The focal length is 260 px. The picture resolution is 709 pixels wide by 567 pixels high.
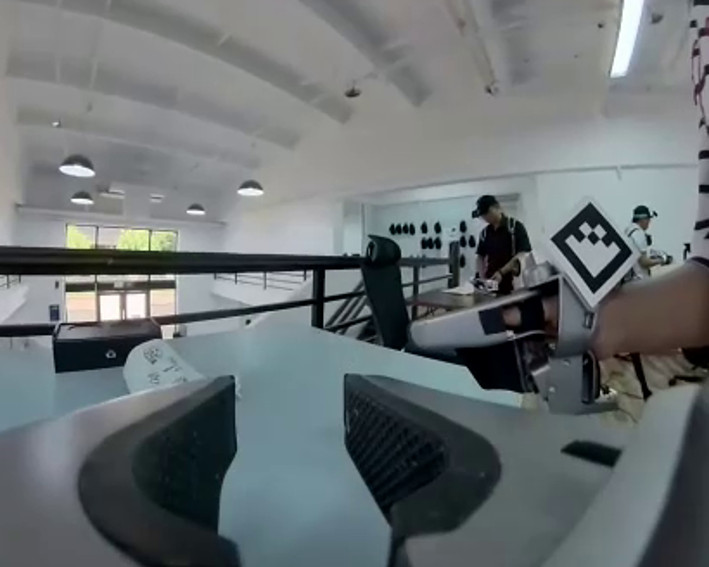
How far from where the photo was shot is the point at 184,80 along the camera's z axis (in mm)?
2786

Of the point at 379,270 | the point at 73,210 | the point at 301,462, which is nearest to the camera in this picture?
the point at 301,462

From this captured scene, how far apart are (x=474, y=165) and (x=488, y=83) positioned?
1.309 metres

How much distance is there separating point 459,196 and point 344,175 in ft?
8.556

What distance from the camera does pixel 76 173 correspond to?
2217 millimetres

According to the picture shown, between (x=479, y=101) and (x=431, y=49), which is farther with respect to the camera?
(x=479, y=101)

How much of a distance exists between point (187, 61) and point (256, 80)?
3.718 feet

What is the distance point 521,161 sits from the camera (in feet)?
12.189

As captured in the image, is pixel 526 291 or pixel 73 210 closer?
pixel 526 291

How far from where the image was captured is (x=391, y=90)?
375.4cm

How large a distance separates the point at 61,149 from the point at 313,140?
554.0cm

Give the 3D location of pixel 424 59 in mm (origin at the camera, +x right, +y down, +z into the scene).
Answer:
(1171, -3145, 3019)

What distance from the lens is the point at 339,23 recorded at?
221.2cm

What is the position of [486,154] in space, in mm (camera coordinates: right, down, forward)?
(2268, -2044, 3943)

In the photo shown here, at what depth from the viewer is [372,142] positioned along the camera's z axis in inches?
185.28

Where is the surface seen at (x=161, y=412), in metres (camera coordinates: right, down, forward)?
(-0.052, 0.039, 0.058)

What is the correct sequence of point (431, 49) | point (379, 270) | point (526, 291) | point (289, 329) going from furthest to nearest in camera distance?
point (431, 49)
point (379, 270)
point (289, 329)
point (526, 291)

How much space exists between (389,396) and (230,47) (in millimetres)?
4356

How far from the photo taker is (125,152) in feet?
12.148

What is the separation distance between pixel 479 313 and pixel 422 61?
4.394 m

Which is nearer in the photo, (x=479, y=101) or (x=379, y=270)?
(x=379, y=270)

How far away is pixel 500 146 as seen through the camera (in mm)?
3810

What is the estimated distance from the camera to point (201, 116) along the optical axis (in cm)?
353.9
